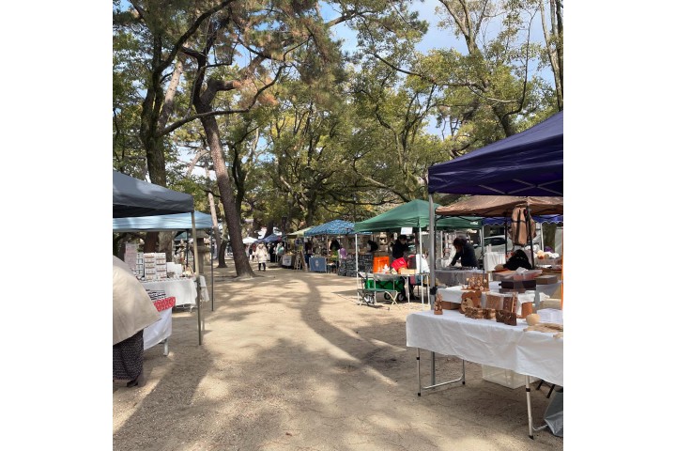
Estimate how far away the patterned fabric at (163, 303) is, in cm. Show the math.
Edges: (154, 305), (175, 298)
True size ≈ 31.5 cm
Size in pixels = sqrt((175 - 154)^2 + (305 - 298)^2) = 22 px
Focal length ≈ 440 px
Distance from the camera = focal length * true size / size in pixels = 440 * 31.5 / 22 = 630.0 cm
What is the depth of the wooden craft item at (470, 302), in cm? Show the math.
Edges: (465, 291), (464, 312)
True size ≈ 20.1 cm
Size in pixels = sqrt((465 - 464)^2 + (312 - 291)^2) = 21 px
Distance from the camera = focal length * true size / size in pixels = 440 * 20.1 / 21 = 421.1 cm
